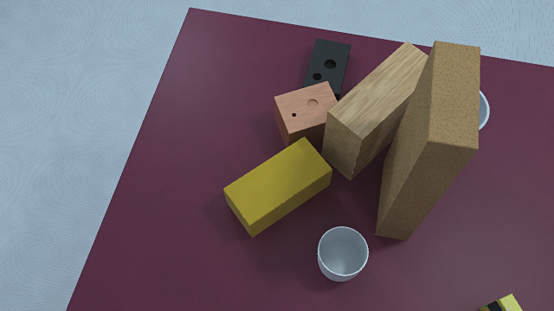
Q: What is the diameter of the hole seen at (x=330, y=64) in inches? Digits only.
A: 0.7
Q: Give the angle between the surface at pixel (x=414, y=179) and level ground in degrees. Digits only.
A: 90
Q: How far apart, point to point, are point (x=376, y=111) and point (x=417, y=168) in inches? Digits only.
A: 5.6
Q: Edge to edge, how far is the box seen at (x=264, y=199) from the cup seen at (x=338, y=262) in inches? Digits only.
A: 2.3
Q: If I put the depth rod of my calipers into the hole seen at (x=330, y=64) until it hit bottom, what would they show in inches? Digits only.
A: 0.4
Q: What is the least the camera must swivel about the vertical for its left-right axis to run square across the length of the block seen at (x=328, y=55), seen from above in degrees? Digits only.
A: 16
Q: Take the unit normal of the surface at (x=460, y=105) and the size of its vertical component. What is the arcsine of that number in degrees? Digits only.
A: 90
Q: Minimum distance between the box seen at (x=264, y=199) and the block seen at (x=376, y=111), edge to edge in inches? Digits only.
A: 0.7
